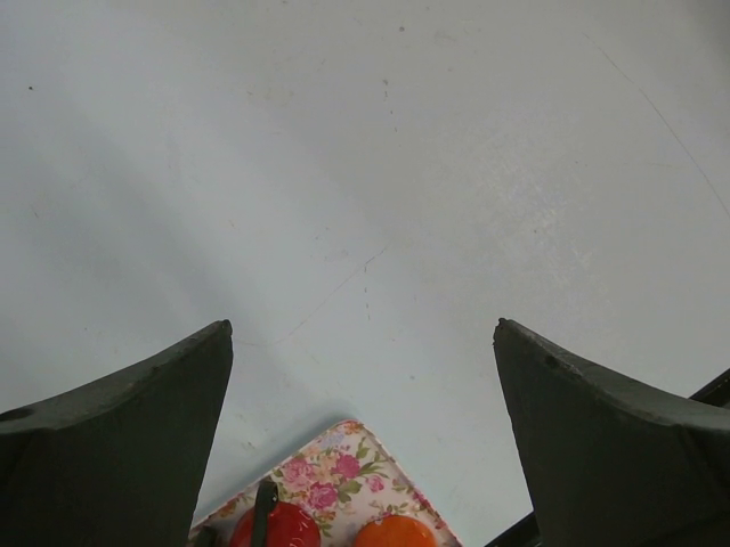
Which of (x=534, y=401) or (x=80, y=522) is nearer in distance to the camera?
(x=80, y=522)

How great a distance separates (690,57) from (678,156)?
3.38 inches

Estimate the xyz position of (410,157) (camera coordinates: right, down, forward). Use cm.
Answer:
(3.7, -10.7, 39.9)

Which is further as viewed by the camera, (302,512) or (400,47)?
(302,512)

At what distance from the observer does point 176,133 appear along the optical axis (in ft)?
1.27

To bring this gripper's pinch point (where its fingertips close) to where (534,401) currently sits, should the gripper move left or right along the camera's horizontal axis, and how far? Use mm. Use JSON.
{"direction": "right", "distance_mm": 44}

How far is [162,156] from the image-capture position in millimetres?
390

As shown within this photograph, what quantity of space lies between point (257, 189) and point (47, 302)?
0.722 feet

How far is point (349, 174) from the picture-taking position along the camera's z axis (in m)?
0.40

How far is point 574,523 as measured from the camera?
93mm

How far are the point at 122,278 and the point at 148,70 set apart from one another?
0.18 m

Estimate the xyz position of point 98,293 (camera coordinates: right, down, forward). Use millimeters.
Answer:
(-248, 15, 405)

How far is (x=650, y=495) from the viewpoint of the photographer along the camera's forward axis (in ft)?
0.22

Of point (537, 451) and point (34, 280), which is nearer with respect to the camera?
point (537, 451)

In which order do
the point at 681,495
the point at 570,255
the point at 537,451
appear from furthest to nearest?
the point at 570,255 > the point at 537,451 > the point at 681,495

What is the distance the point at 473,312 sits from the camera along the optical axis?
42.2 centimetres

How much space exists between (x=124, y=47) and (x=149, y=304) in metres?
0.22

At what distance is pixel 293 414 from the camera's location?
16.93 inches

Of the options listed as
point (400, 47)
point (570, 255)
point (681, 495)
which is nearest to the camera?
point (681, 495)

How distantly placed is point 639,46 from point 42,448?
19.36 inches

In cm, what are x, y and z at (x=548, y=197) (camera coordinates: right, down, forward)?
(16.5, -7.3, 40.9)

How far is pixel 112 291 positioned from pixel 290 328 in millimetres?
166

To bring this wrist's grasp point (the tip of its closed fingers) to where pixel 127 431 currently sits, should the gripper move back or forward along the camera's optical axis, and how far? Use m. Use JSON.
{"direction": "back", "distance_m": 0.064}

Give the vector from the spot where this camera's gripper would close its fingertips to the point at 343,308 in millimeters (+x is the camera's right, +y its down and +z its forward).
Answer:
(-21, 11, 267)

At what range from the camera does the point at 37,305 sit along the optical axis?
0.40m

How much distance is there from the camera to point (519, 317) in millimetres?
425

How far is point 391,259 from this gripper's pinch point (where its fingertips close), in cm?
26.5
